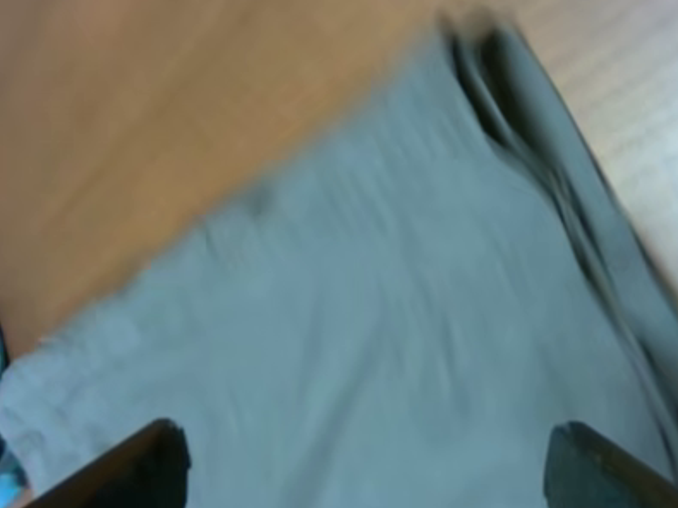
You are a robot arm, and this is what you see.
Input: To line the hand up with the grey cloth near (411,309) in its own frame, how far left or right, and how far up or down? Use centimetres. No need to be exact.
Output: 2 to the right, 6 down
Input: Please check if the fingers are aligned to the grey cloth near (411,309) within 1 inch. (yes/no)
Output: no
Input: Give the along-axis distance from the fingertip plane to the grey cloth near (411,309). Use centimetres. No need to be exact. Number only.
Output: 15
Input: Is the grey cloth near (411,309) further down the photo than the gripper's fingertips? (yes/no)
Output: no
